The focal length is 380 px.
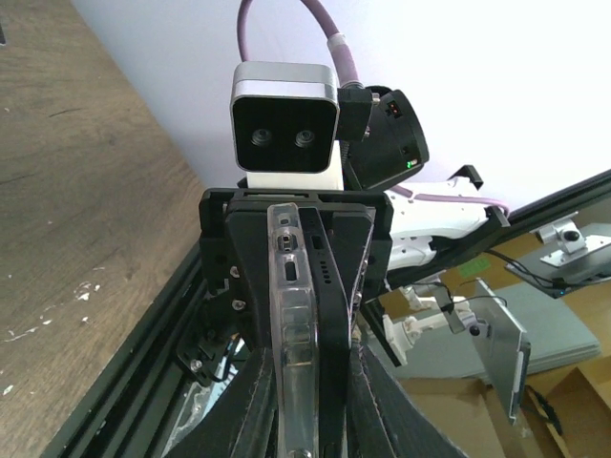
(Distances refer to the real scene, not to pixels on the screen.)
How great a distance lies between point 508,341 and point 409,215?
1.812 ft

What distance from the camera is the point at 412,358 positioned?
343.1 centimetres

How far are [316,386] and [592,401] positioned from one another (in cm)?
433.2

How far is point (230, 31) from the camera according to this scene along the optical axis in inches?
26.17

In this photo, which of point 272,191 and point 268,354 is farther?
point 272,191

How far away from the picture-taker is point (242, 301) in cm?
18.7

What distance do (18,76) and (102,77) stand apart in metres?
0.162

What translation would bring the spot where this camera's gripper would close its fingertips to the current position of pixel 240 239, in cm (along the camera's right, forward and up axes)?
(-2.9, 6.1, 3.2)

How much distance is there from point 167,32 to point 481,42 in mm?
559

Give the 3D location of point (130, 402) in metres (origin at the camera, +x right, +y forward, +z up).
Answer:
(-0.183, 0.378, -0.174)

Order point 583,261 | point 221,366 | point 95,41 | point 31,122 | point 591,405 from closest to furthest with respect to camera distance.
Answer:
point 31,122, point 221,366, point 95,41, point 583,261, point 591,405

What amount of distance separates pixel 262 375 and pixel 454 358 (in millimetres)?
3755

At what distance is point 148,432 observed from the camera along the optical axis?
0.379 meters

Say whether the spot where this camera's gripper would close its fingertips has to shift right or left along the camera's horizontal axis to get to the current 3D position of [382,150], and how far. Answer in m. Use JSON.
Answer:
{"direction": "right", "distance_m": 0.049}

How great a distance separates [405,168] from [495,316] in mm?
744

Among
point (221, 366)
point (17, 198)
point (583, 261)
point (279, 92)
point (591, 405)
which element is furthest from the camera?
point (591, 405)

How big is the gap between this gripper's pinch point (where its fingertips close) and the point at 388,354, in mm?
1460

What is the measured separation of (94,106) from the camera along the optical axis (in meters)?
0.541

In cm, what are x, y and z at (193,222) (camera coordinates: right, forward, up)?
(-19.8, 63.9, 1.6)

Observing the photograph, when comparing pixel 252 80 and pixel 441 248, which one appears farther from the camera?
pixel 441 248

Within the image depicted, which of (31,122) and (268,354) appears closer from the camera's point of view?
(268,354)

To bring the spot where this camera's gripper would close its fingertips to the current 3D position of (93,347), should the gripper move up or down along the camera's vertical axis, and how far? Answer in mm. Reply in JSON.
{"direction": "down", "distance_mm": 80}

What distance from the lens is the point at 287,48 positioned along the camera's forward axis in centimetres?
67.1

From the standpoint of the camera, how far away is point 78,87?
1.733 feet

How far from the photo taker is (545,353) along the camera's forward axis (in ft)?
11.018

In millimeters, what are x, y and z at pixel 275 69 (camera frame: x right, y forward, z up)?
(-14, 150, 66)

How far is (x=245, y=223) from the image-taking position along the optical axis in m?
0.162
